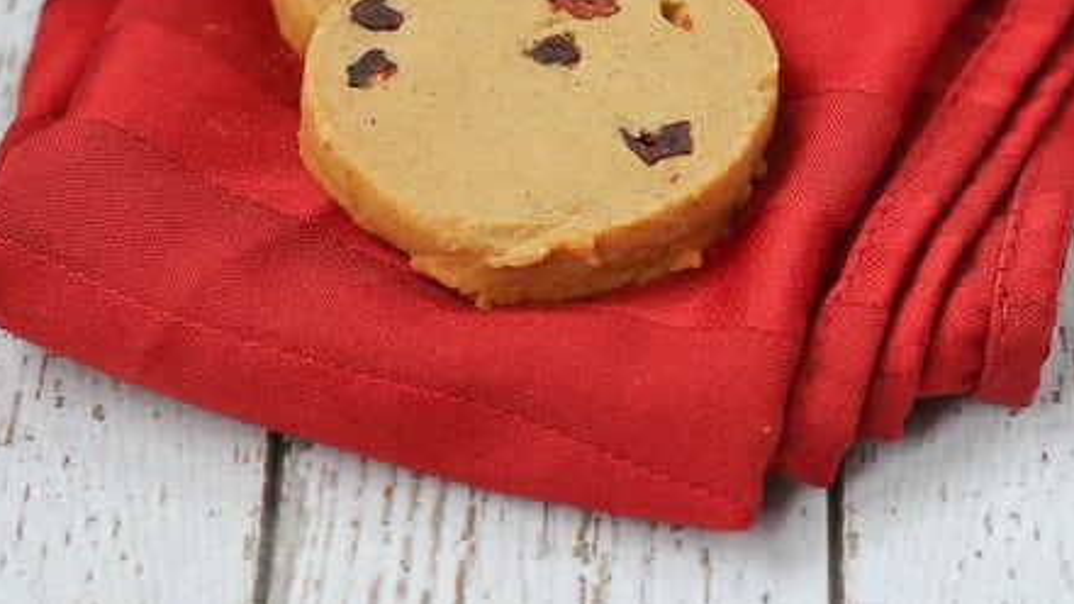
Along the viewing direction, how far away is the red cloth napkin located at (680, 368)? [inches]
19.6

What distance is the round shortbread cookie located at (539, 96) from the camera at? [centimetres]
50.9

